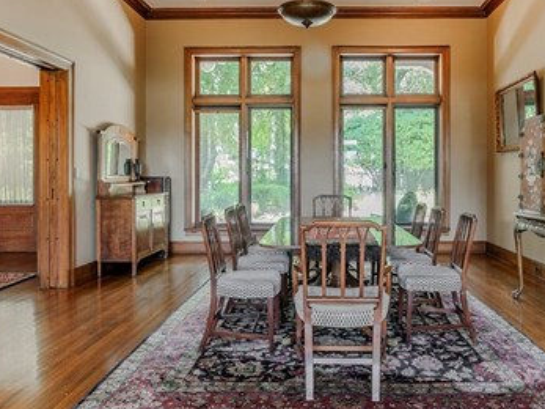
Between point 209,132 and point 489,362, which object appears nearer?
point 489,362

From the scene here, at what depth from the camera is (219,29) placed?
21.9ft

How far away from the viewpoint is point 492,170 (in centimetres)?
624

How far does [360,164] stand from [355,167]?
0.28 feet

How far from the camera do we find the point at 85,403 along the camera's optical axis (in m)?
2.46

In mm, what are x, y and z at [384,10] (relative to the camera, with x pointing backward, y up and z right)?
(-6332, 2758, 1593)

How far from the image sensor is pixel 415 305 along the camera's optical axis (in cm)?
393

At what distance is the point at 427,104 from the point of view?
256 inches

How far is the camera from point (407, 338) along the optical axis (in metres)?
3.17

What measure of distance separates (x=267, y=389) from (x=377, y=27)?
5.44m

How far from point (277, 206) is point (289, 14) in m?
3.44

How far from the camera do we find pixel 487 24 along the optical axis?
20.5 feet

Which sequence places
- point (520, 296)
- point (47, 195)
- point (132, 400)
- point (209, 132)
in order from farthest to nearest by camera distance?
point (209, 132) > point (47, 195) > point (520, 296) > point (132, 400)

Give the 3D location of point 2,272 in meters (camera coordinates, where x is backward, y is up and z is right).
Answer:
(-5.73, -0.77, -3.10)

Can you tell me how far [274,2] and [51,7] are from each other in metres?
2.90

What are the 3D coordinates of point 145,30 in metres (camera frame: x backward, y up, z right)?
(-6.76, 2.52, -1.81)

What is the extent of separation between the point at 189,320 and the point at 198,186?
134 inches

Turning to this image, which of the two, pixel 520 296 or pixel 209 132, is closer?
pixel 520 296

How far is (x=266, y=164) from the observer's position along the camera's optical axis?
6.82 meters

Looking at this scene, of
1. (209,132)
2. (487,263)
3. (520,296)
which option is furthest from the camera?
(209,132)

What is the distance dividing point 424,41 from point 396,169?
1.87 m

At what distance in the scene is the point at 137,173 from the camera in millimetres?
6321

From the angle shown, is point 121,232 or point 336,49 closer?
point 121,232
